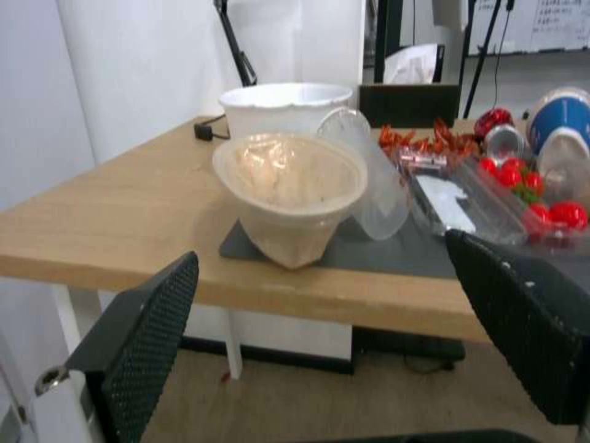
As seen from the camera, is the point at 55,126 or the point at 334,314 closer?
the point at 334,314

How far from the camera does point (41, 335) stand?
2.736 ft

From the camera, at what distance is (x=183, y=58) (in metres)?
0.85

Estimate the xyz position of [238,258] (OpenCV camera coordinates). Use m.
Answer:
(-0.057, 0.022, 0.294)

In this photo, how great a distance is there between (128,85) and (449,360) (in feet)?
4.21

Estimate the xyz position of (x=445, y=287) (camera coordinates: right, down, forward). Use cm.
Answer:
(12.6, 3.6, 25.1)

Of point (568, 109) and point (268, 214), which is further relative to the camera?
point (568, 109)

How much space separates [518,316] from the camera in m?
0.08

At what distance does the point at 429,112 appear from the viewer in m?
0.69

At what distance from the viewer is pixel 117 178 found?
0.49m

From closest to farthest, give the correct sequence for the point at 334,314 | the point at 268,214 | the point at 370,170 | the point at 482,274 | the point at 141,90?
the point at 482,274 → the point at 268,214 → the point at 334,314 → the point at 370,170 → the point at 141,90

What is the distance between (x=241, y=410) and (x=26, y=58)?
3.199 ft

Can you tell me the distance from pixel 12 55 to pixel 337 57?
80.0 cm

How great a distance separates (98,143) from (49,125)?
17.0 cm

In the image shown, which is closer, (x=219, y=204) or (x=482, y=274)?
(x=482, y=274)

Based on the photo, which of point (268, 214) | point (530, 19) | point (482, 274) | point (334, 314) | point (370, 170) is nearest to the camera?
point (482, 274)

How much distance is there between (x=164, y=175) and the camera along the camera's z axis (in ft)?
1.64

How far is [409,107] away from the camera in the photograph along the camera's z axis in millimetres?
688

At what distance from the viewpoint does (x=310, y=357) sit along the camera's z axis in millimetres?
1122

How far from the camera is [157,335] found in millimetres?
87

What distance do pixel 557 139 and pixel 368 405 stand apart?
0.83 meters

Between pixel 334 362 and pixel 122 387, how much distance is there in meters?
1.11

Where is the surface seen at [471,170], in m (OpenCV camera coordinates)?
(0.228, -0.057, 0.387)
